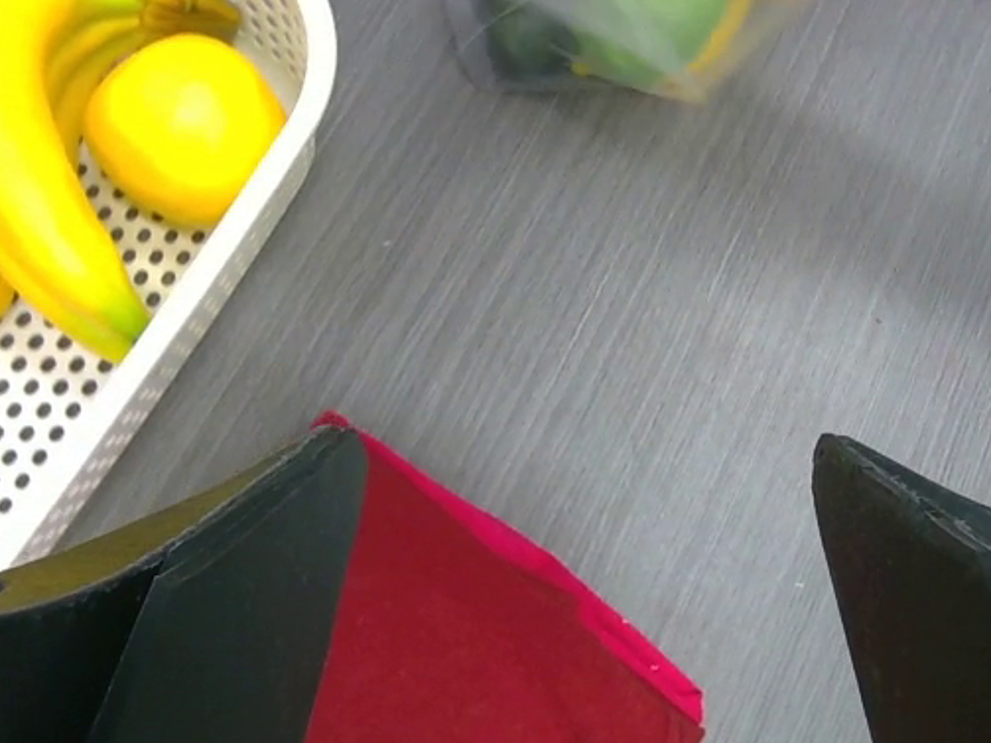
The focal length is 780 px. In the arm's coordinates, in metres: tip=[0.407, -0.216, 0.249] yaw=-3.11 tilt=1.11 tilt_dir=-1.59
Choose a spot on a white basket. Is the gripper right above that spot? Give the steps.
White basket: at (56, 414)
Going straight down, the gripper lands at: (537, 496)
Error right in the picture ≈ -0.217 m
Error up in the picture ≈ 0.033 m
Picture right, in the arm's axes = (cos(yaw), sin(yaw)) = (cos(-3.11), sin(-3.11)) = (-1.000, -0.032)
Picture up, in the arm's axes = (-sin(yaw), cos(yaw)) = (0.032, -1.000)
Move = error right × picture right + error up × picture up = -0.217 × (-1.000, -0.032) + 0.033 × (0.032, -1.000) = (0.218, -0.026) m
Target = tip + move = (0.407, -0.216) + (0.218, -0.026) = (0.625, -0.242) m
Length of the move = √(0.218² + (-0.026)²) = 0.220 m
Lined up (within 0.02 m)? 0.220 ≥ 0.02, so no
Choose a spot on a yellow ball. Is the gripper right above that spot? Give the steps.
Yellow ball: at (182, 121)
Going straight down, the gripper lands at: (537, 496)
Error right in the picture ≈ -0.147 m
Error up in the picture ≈ 0.142 m
Picture right, in the arm's axes = (cos(yaw), sin(yaw)) = (cos(-3.11), sin(-3.11)) = (-1.000, -0.032)
Picture up, in the arm's axes = (-sin(yaw), cos(yaw)) = (0.032, -1.000)
Move = error right × picture right + error up × picture up = -0.147 × (-1.000, -0.032) + 0.142 × (0.032, -1.000) = (0.152, -0.137) m
Target = tip + move = (0.407, -0.216) + (0.152, -0.137) = (0.559, -0.353) m
Length of the move = √(0.152² + (-0.137)²) = 0.205 m
Lined up (within 0.02 m)? 0.205 ≥ 0.02, so no
